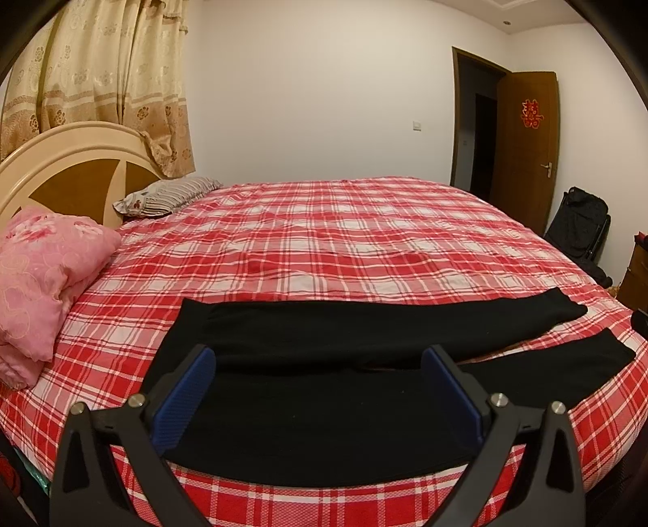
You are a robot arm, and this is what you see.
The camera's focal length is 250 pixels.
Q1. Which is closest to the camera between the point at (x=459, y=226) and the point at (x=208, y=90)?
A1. the point at (x=459, y=226)

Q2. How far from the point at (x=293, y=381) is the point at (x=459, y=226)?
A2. 30.3 in

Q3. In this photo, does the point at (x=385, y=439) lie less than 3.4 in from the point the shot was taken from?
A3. nope

